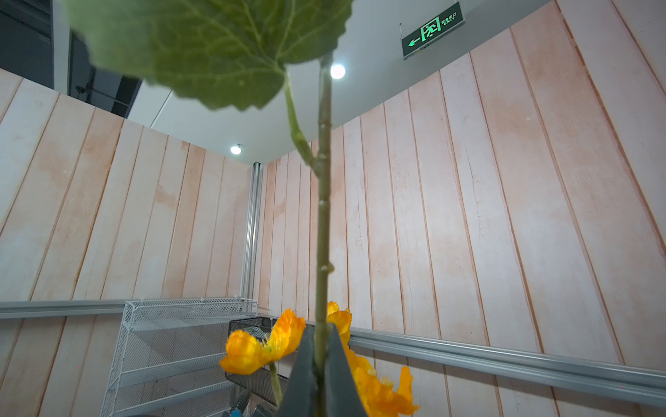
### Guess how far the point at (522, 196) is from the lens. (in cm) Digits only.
39.7

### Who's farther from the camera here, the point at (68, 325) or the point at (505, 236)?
point at (68, 325)

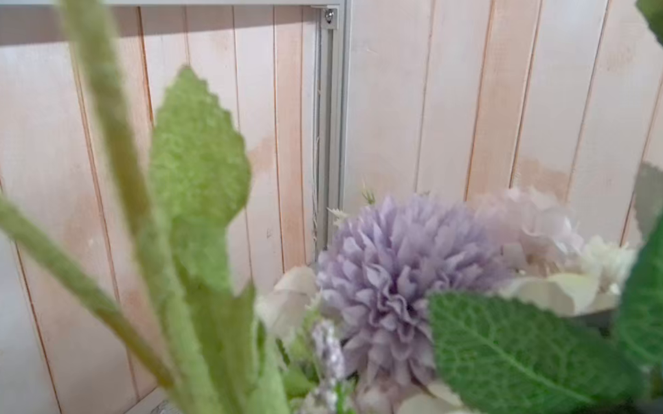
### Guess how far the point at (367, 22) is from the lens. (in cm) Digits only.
62.5

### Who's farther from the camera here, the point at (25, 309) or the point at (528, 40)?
point at (528, 40)

